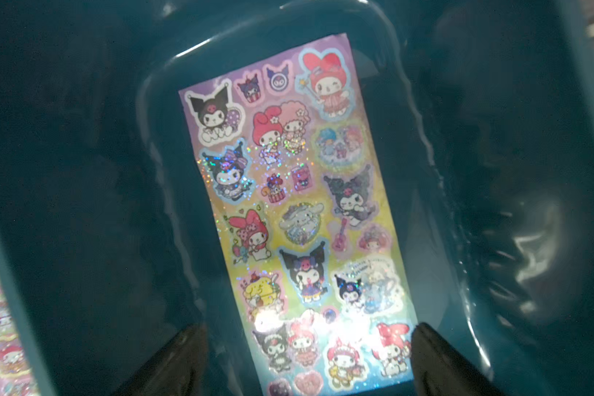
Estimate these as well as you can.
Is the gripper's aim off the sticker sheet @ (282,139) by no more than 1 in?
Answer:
No
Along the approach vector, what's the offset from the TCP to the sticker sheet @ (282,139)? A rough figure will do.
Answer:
6 cm
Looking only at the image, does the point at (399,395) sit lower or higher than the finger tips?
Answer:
Lower
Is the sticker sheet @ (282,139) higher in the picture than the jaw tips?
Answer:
Yes
